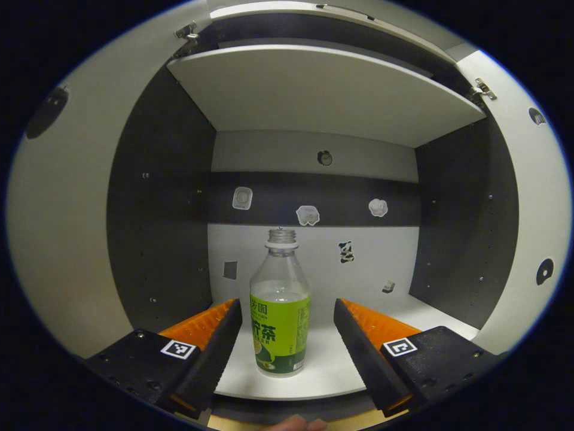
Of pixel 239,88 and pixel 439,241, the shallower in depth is pixel 239,88.
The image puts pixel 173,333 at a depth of 78 millimetres.
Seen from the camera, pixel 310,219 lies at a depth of 355 millimetres.
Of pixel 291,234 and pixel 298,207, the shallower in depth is pixel 291,234.
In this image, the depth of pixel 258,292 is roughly 150 millimetres.
